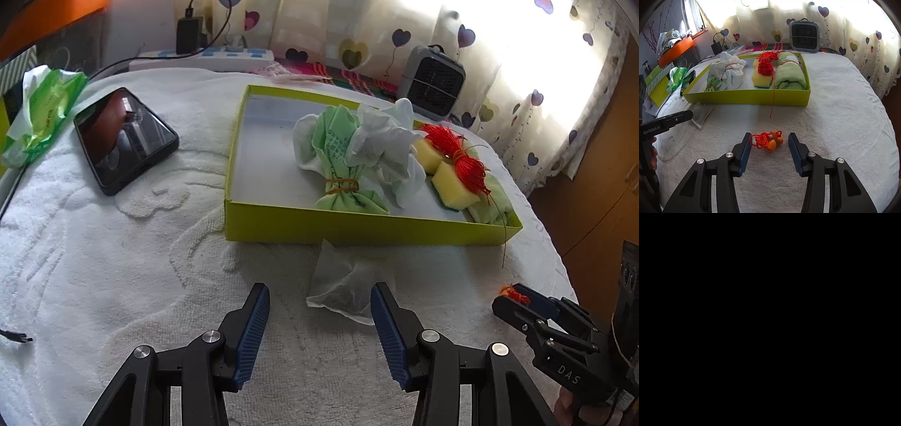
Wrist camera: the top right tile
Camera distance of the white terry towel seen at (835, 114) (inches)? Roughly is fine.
5
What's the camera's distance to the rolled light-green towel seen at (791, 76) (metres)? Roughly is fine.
0.14
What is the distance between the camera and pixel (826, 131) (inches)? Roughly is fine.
5
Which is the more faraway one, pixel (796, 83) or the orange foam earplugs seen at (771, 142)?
pixel (796, 83)
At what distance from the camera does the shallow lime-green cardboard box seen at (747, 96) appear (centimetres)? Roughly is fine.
15
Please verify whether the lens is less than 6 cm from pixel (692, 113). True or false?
False.
